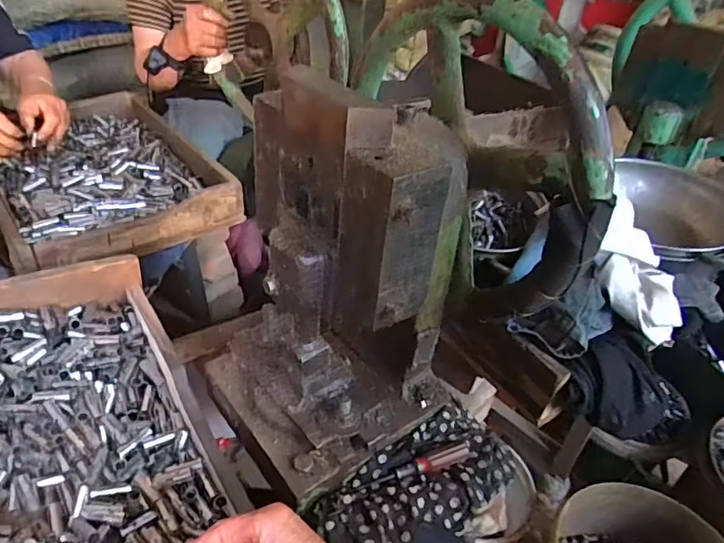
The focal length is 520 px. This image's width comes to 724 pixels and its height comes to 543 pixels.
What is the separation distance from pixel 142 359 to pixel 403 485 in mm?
332

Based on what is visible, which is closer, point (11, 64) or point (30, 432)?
point (30, 432)

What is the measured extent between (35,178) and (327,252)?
2.235ft

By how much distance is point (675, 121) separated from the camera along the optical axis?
88.6 cm

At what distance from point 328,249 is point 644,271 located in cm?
46.2

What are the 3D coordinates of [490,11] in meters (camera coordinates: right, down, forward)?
(0.109, -0.220, 0.439)

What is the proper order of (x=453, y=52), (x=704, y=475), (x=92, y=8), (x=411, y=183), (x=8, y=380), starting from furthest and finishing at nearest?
(x=92, y=8) > (x=704, y=475) > (x=8, y=380) > (x=453, y=52) > (x=411, y=183)

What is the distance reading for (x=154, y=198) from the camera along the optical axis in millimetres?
853

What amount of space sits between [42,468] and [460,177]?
498 millimetres

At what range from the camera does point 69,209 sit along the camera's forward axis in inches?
32.44

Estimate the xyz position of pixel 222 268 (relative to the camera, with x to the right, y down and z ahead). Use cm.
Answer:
(-28.5, -0.7, 107.5)

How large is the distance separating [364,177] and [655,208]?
842 mm

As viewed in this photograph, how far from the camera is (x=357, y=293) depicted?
43.4cm

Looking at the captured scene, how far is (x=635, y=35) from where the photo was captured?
909 mm

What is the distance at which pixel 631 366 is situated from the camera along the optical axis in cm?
62.1

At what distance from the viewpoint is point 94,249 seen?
72.8 cm

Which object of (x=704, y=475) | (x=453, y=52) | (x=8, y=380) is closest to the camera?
(x=453, y=52)

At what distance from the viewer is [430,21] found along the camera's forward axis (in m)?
0.500

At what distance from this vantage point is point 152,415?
0.572 metres

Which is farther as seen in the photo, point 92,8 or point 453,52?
point 92,8

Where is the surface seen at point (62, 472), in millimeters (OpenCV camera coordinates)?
(-296, 199, 522)

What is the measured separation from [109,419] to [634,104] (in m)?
0.948

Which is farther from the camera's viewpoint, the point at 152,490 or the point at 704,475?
the point at 704,475
